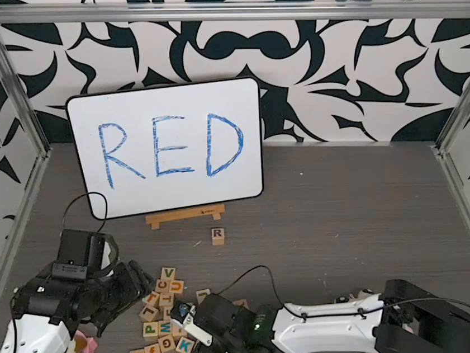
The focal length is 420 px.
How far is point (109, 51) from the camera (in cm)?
103.5
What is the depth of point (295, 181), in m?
1.174
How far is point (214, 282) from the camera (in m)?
0.969
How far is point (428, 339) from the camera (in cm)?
50.9
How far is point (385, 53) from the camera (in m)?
1.049
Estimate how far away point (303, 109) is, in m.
1.187
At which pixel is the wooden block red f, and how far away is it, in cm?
(152, 352), 83.6 cm
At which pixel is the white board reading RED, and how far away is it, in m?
(156, 150), 0.953 m
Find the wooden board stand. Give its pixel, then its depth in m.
(155, 220), 1.015 m
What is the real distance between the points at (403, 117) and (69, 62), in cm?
91.6
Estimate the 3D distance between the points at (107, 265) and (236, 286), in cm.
24.9
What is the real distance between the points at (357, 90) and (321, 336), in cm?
77.4
